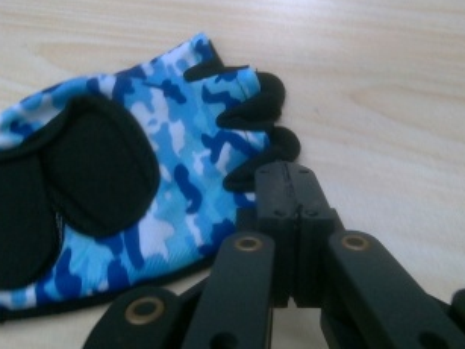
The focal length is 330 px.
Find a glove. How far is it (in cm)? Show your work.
Position in the image: (96, 184)
Edge pixels: (84, 78), (155, 278)
Span in pixels = √((155 - 84)² + (278 - 78)²) = 212 px
Real span ≈ 7.9 cm
Distance = focal length · real span / span in pixels = 330 · 7.9 / 212 = 12.3 cm
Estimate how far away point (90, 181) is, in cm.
11.6
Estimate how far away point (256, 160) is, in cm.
12.1
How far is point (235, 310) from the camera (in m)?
0.052
